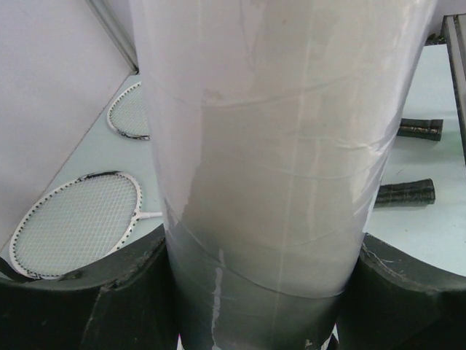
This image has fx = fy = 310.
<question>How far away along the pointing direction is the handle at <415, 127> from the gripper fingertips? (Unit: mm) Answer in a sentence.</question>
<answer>Only counting the approach direction, the handle at <415, 127> is forward of the fingertip plane by 243 millimetres.</answer>
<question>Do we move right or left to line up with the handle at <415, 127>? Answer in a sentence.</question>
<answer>The side of the gripper that the handle at <415, 127> is on is the right.</answer>
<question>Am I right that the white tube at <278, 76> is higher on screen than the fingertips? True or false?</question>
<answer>True.</answer>
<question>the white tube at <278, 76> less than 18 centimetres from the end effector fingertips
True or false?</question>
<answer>True.</answer>
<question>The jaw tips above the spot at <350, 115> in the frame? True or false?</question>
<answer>False.</answer>
